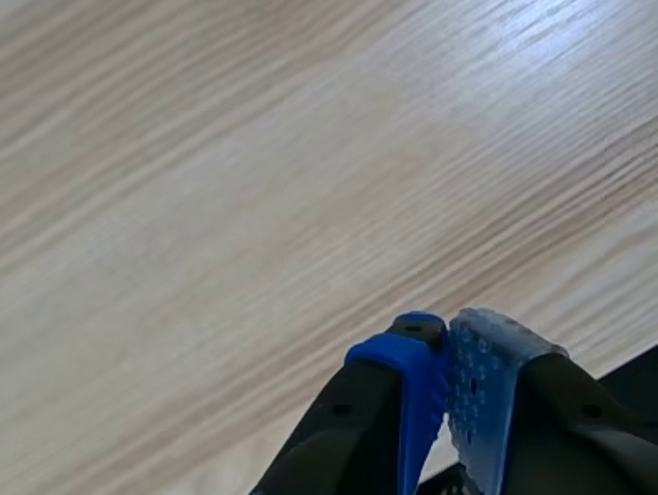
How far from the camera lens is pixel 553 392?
0.090m

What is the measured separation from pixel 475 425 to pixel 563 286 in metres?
0.076

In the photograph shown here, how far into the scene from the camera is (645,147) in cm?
17.6

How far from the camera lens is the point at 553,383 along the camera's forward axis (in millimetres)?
92

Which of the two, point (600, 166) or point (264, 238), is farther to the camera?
point (264, 238)

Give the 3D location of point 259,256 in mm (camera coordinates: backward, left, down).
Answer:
(-200, 20, 3)

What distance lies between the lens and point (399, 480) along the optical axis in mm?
105

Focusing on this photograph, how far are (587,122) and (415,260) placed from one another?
0.062 metres

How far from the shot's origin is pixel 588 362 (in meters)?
0.171

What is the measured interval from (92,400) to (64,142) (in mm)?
83

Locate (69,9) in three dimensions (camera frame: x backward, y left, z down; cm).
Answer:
(-23.1, 8.4, -7.7)

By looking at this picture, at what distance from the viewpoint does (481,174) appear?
0.613 feet

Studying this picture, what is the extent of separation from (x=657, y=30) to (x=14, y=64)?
0.202 m

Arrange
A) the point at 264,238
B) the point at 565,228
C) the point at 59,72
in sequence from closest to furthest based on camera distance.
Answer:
the point at 565,228
the point at 264,238
the point at 59,72

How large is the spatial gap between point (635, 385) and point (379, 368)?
0.318 metres

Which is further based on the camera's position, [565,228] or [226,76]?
[226,76]

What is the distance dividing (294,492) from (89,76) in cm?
18.8

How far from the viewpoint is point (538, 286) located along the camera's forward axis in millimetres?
177

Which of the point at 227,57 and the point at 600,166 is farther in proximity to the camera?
the point at 227,57

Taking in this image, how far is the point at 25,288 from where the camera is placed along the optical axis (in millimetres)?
219

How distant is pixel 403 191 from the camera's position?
192mm

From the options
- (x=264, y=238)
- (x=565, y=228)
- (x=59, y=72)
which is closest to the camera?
(x=565, y=228)

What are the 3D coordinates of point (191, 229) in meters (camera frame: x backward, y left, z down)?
(-0.207, 0.042, -0.005)
